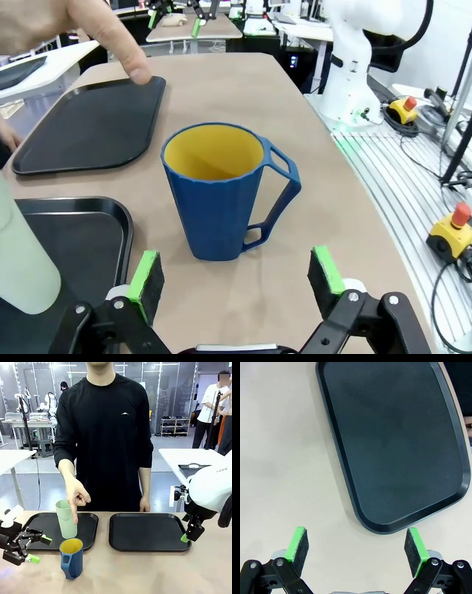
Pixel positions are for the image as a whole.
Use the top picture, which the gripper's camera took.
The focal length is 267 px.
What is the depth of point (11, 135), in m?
0.440
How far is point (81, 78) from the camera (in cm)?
65.3
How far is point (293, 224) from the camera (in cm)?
29.3
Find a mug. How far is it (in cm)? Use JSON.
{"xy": [218, 200], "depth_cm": 18.1}
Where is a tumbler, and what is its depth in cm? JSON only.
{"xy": [22, 258], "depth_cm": 15.8}
